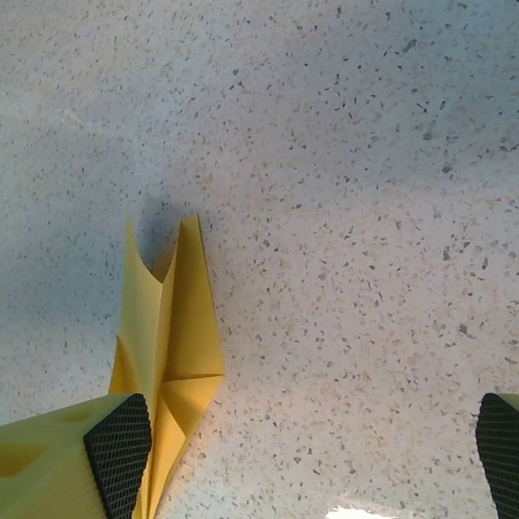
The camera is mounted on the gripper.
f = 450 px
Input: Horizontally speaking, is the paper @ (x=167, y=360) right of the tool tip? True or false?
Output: false
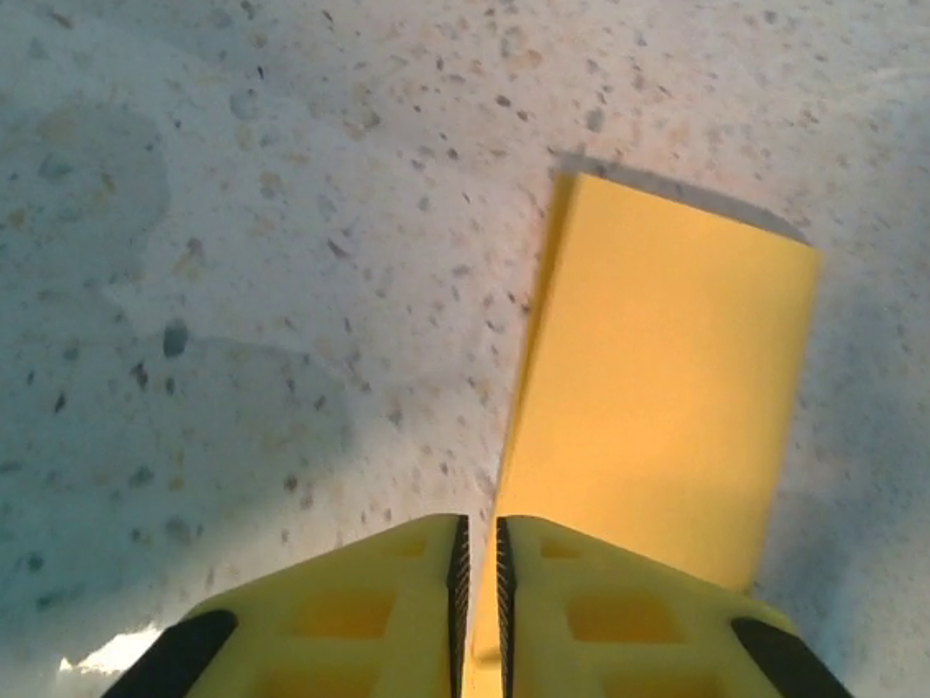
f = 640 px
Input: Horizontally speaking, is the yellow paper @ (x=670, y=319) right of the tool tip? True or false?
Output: true
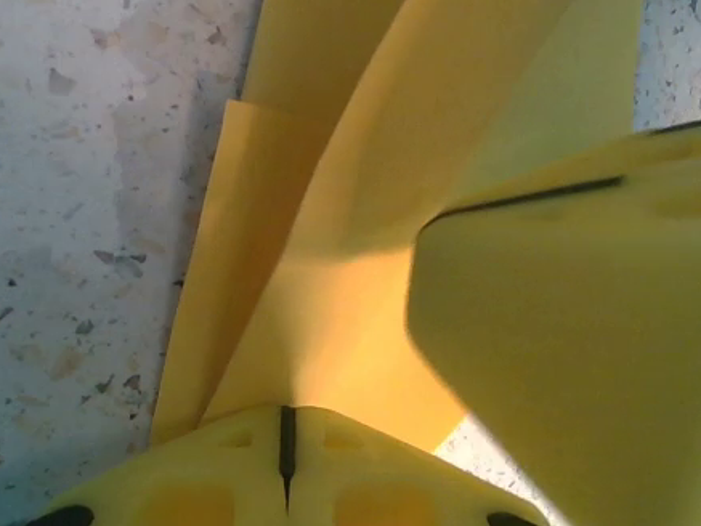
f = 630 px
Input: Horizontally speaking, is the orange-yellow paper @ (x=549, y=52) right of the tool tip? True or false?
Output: true
